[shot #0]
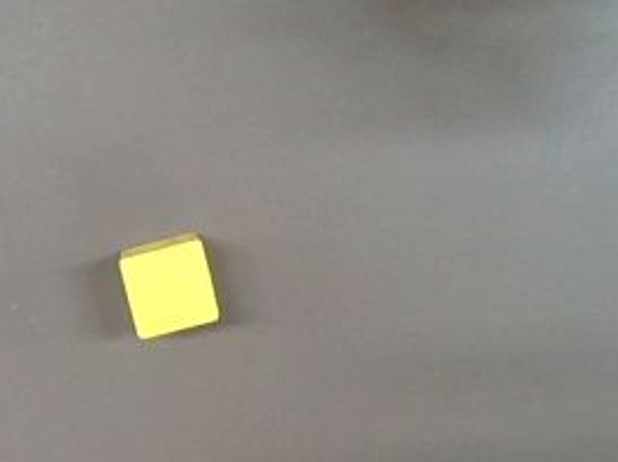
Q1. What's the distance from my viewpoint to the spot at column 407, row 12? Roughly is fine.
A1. 58 cm

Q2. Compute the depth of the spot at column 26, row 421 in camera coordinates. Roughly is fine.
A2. 56 cm

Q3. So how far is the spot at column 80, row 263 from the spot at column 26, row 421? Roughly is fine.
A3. 11 cm

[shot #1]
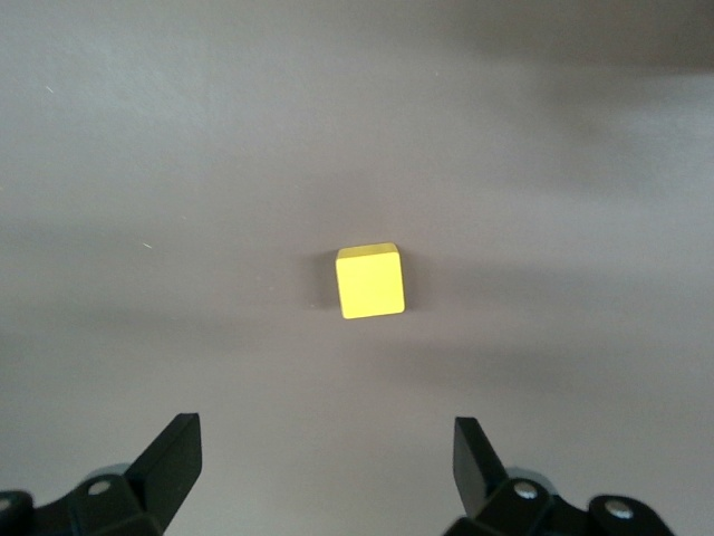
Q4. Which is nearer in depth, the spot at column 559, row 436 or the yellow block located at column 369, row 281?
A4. the yellow block located at column 369, row 281

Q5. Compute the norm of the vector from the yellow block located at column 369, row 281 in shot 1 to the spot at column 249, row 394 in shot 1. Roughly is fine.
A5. 18 cm

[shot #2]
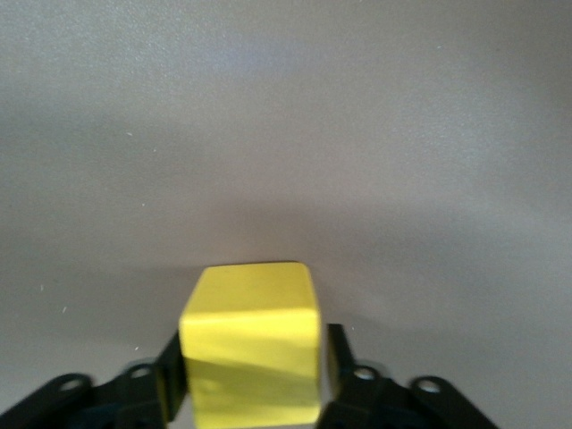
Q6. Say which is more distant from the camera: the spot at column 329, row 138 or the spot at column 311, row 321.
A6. the spot at column 329, row 138

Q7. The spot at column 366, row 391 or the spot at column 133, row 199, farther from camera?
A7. the spot at column 133, row 199

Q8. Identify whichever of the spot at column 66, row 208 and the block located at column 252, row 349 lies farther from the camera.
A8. the spot at column 66, row 208

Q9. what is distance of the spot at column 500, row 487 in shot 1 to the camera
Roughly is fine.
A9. 11 cm

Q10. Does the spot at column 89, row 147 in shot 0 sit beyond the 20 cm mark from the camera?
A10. yes

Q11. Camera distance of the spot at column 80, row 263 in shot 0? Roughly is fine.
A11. 56 cm

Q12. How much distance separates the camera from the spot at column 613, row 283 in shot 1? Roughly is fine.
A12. 39 cm

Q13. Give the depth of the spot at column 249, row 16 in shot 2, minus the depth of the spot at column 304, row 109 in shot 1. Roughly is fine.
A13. -21 cm

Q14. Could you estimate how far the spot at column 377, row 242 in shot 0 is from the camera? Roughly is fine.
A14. 59 cm

